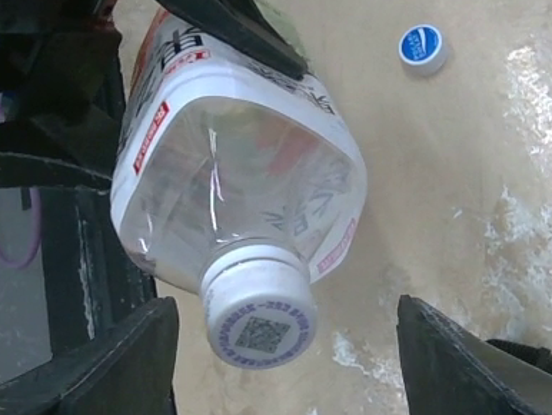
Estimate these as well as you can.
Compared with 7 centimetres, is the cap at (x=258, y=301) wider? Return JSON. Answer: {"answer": false}
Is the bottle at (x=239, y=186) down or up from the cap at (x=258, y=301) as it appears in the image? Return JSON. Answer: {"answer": "up"}
